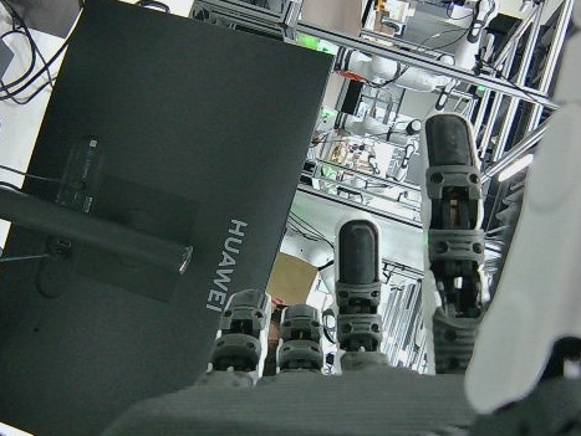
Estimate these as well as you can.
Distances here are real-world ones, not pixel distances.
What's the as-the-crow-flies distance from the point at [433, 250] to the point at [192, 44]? Somewhere around 57.3 cm.
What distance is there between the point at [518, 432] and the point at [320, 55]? Somewhere around 62.7 cm.
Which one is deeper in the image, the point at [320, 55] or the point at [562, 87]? The point at [320, 55] sits farther back.
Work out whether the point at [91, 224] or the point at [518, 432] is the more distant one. the point at [91, 224]
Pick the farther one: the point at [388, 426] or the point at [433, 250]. Farther: the point at [433, 250]
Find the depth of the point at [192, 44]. Maybe 68.4 cm.
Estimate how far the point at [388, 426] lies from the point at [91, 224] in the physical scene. About 55.8 cm, straight-line.
